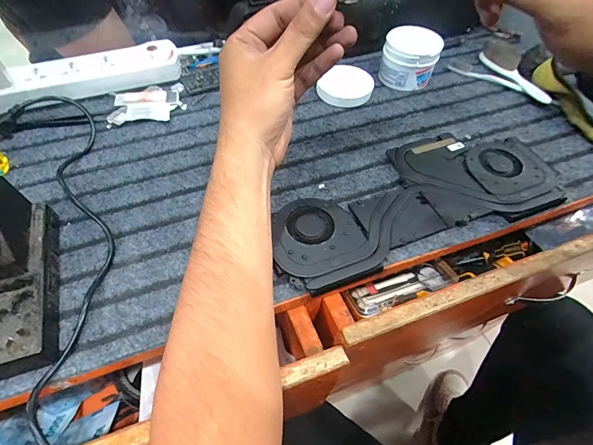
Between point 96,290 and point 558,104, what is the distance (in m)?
0.62

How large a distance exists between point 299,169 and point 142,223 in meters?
0.19

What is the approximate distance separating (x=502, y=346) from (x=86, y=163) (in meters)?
0.87

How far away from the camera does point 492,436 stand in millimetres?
771

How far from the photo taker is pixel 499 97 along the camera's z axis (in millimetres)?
533

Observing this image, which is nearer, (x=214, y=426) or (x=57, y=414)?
(x=214, y=426)

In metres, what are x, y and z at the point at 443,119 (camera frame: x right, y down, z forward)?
(0.198, -0.139, 0.497)

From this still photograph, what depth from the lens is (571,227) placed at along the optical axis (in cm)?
49.8

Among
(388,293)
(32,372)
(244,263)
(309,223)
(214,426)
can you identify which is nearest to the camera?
(214,426)

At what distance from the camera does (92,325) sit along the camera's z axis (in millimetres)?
291

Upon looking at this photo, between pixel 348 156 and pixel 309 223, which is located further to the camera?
pixel 348 156

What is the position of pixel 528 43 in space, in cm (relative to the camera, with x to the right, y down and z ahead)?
(36.9, -28.4, 60.1)

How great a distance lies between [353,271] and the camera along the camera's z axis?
13.05 inches

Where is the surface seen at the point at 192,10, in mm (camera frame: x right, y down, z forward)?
(-185, -375, 632)

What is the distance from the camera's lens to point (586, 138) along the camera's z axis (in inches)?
19.01

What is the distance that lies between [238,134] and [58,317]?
0.738 feet

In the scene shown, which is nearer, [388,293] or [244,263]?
[244,263]

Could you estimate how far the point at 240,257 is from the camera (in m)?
0.24

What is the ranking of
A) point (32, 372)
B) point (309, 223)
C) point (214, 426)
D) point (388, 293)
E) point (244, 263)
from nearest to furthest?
point (214, 426) → point (244, 263) → point (32, 372) → point (309, 223) → point (388, 293)

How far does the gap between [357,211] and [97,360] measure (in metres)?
0.28

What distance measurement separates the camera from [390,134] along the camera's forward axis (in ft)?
1.54

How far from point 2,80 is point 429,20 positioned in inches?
22.81

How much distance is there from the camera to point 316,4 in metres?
0.26
